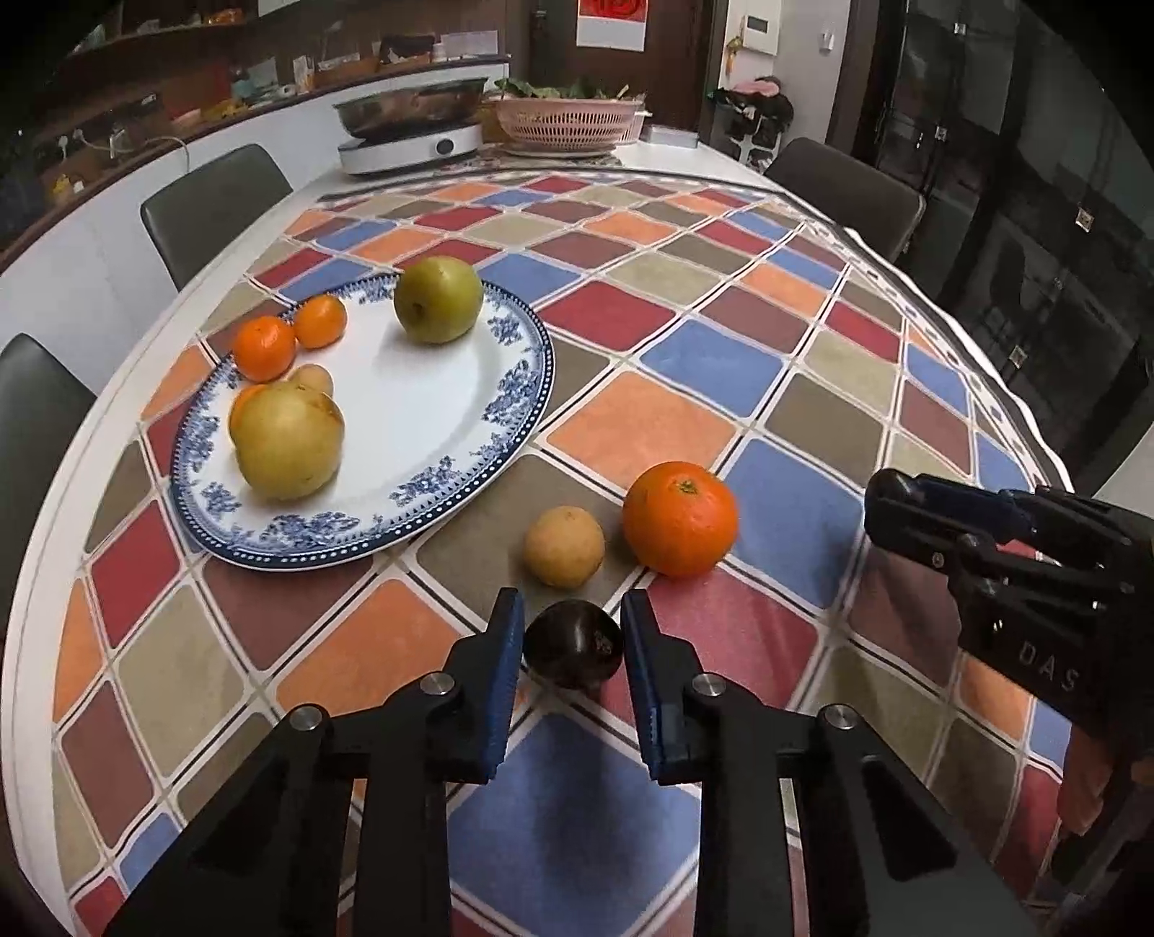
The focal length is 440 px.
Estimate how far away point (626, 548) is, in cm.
16.3
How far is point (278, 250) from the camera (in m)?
0.353
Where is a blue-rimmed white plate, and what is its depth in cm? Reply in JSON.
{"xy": [434, 418], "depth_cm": 19.5}
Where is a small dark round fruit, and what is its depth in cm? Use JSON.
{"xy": [575, 646], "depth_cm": 10.9}
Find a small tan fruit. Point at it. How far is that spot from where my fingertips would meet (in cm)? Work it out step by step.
Where the fingertips would meet: pixel (571, 605), depth ≈ 13.1 cm
Small tan fruit: pixel (562, 551), depth ≈ 13.9 cm
Ahead = object depth - fingertip depth = 13.9 - 13.1 = 0.8 cm
Right of the fingertips ≈ -0.3 cm
Down from the fingertips ≈ -1.5 cm
Total distance = sqrt(ahead^2 + right^2 + down^2) = sqrt(0.8^2 + (-0.3)^2 + (-1.5)^2) = 1.7 cm
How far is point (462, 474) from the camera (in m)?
0.166
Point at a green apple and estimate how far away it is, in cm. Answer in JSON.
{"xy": [438, 298], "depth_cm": 20.0}
